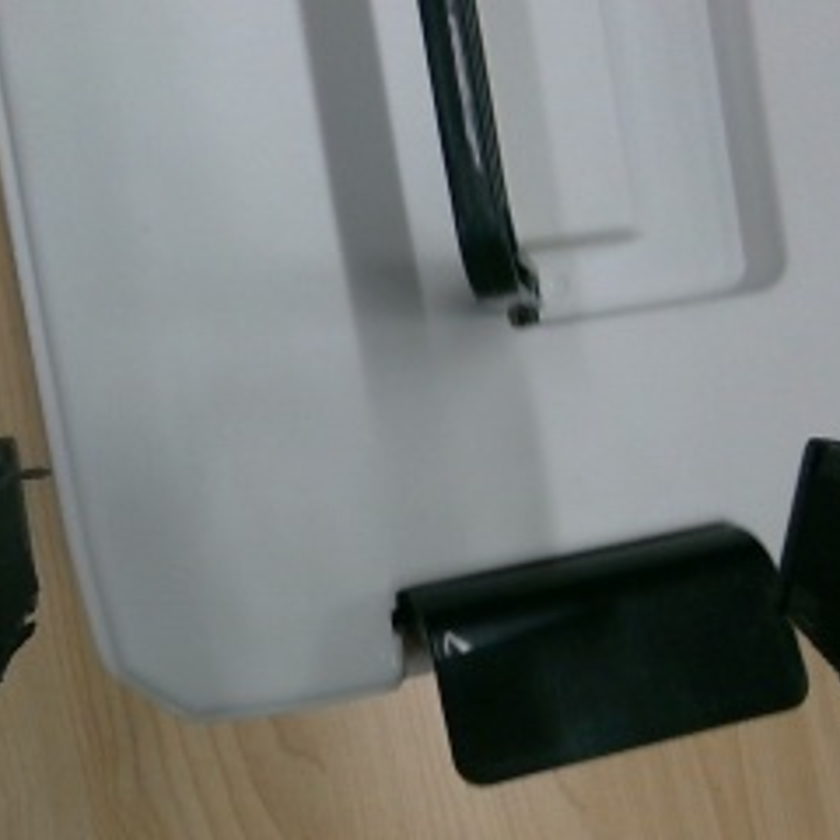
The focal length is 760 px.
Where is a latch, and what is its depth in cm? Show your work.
Location: (617, 638)
Edges: (576, 553), (625, 750)
Apparent size = √((625 - 576)² + (750 - 553)²) = 203 px
Real size ≈ 3.3 cm
Distance = focal length · real size / apparent size = 760 · 3.3 / 203 = 12.4 cm
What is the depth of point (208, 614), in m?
0.135
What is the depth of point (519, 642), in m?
0.126
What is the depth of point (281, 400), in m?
0.137
